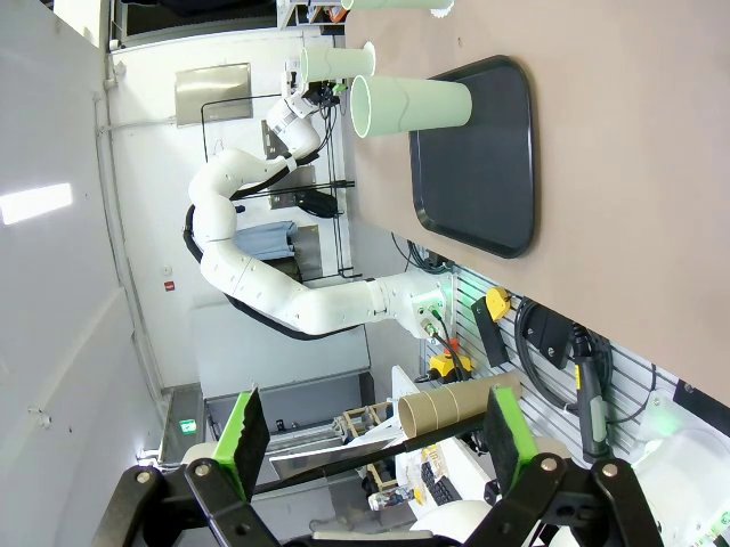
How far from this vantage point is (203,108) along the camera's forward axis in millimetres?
3807

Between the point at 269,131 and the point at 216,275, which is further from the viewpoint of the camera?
the point at 269,131

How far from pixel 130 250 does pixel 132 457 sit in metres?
2.176

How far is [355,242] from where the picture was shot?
14.724 ft

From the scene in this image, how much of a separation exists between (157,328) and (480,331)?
430.8cm

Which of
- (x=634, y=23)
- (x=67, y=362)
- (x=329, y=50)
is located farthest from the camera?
(x=67, y=362)

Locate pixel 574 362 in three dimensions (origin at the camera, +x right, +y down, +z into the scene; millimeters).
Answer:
(344, 127, 622)

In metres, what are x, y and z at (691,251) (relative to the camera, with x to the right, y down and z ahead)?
(0.271, -0.029, 0.270)

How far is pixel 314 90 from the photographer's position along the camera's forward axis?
1003 millimetres

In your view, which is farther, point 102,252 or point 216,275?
point 102,252

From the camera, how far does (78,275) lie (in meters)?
2.837

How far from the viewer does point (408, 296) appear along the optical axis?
1020 millimetres

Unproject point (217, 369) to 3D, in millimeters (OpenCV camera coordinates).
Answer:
(-1680, 935, 4376)

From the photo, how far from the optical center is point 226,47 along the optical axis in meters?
3.702

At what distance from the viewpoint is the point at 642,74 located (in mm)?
272

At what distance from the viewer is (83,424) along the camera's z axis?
2401mm

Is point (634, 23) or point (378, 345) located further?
point (378, 345)

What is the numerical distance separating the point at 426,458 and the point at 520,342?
55.5 cm

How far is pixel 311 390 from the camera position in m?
4.962

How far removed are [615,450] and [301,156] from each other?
3.475 ft

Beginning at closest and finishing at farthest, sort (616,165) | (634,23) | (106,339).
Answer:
(634,23)
(616,165)
(106,339)

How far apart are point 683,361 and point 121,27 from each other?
17.591ft

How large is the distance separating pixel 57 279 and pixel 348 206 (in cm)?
301.9
